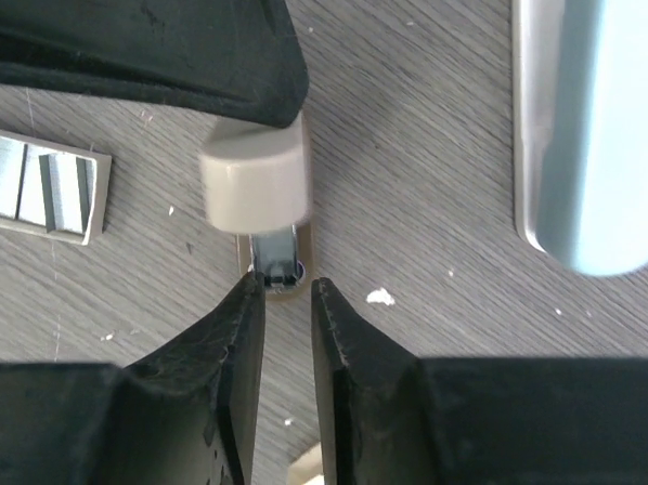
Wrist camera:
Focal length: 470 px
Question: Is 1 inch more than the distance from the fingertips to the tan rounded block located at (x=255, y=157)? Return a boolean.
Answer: false

